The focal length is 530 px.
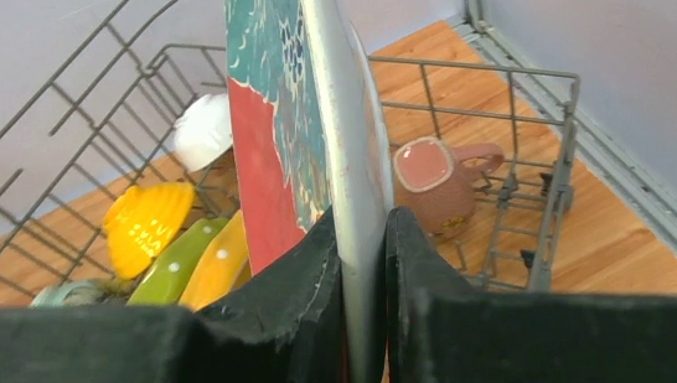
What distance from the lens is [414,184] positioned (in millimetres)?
456

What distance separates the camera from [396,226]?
0.390 ft

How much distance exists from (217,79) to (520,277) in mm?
489

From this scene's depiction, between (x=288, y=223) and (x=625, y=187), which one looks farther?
(x=625, y=187)

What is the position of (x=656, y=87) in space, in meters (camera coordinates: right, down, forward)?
(0.322, -0.105, 0.500)

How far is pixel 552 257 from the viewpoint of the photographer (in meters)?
0.514

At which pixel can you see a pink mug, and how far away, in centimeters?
(433, 177), 45.3 centimeters

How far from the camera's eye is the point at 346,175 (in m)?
0.102

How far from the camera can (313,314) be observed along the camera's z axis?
7.8cm

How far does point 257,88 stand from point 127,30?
0.498m

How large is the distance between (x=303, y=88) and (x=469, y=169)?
1.036 feet

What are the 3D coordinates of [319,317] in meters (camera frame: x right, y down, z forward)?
(-0.002, 0.018, 0.078)

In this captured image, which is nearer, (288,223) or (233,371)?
(233,371)

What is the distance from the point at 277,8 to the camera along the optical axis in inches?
8.28

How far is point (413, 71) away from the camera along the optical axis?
2.463 feet

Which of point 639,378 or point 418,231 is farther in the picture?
point 418,231

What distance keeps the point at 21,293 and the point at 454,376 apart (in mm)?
813

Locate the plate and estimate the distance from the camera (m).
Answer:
(280, 101), 0.234 m

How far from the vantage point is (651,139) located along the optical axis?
553 mm
